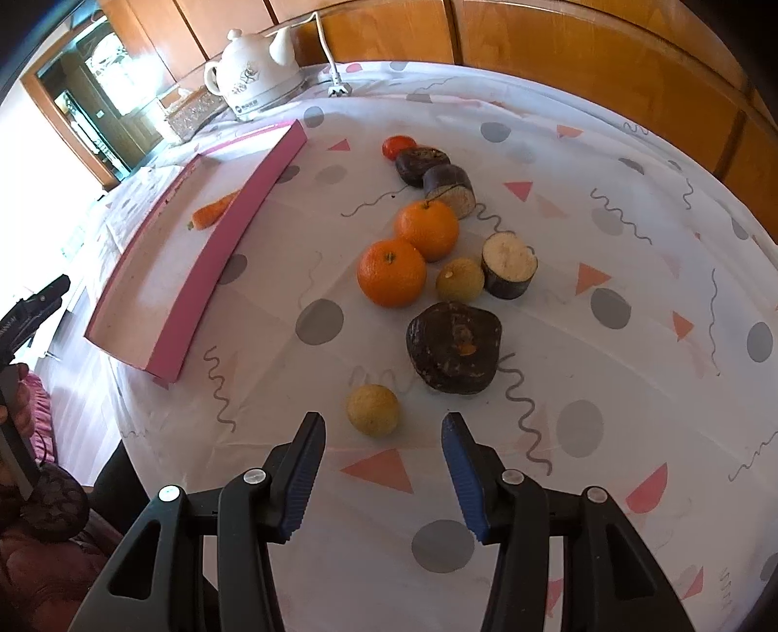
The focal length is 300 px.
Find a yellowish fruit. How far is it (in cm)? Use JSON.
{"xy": [371, 407], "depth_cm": 13.7}
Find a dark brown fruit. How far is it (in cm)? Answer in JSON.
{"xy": [452, 341], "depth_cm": 13.9}
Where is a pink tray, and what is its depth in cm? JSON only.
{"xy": [158, 290], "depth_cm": 23.6}
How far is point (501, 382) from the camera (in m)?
0.15
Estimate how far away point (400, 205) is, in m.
0.21
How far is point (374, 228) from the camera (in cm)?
20.9
